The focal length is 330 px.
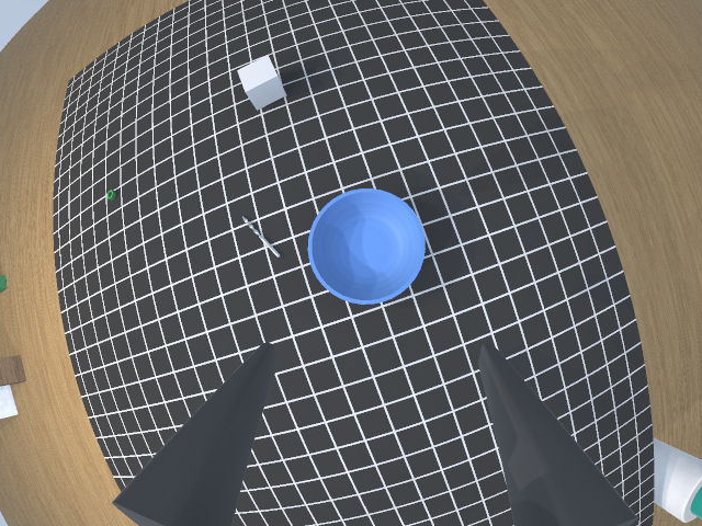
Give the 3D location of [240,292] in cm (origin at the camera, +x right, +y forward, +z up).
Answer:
(-9.5, 27.0, -2.5)

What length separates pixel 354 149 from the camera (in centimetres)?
27.3

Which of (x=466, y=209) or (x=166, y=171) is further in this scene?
(x=166, y=171)

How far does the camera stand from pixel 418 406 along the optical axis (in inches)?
9.63

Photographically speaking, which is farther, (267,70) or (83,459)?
(83,459)

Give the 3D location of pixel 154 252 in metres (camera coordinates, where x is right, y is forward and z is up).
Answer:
(-0.194, 0.284, 0.010)

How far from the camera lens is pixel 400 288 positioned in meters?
0.23

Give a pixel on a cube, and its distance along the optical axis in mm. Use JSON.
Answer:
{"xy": [261, 82], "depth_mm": 256}

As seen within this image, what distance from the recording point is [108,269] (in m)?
0.29

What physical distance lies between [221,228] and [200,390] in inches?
5.84

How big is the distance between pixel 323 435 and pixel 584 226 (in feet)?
0.98

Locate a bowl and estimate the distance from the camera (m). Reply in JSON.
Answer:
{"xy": [366, 246], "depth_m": 0.259}

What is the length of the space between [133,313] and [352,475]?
0.847ft

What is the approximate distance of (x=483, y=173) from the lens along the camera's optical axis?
260 millimetres

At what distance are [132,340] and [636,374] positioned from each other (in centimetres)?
50.8

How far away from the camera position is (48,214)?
1340 mm

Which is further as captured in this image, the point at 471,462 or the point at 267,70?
the point at 267,70

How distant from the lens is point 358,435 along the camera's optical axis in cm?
24.7

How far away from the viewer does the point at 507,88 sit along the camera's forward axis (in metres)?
0.27
